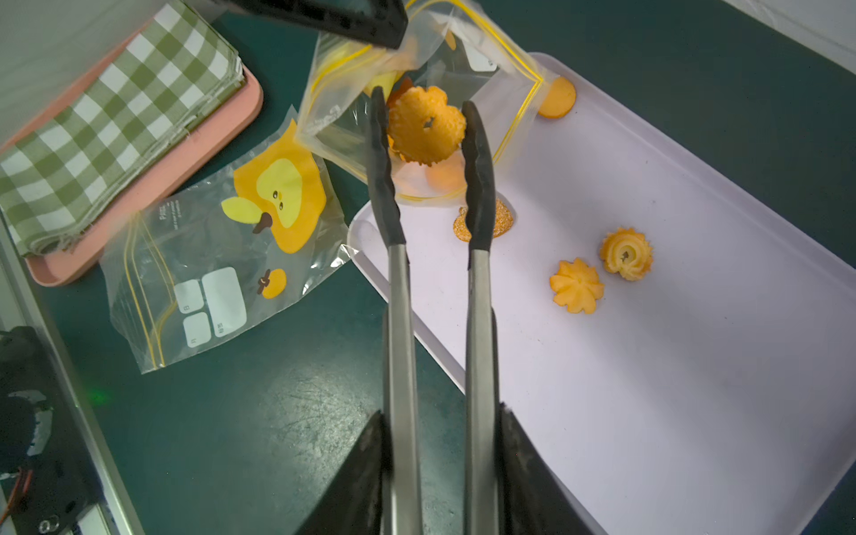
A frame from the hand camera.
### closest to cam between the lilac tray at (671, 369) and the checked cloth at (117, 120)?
The lilac tray

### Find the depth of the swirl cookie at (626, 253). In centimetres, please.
~25.9 centimetres

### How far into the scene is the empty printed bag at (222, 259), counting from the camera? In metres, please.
~0.309 metres

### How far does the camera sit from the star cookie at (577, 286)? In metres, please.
~0.250 metres

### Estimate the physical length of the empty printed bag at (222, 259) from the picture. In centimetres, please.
~26.3 centimetres

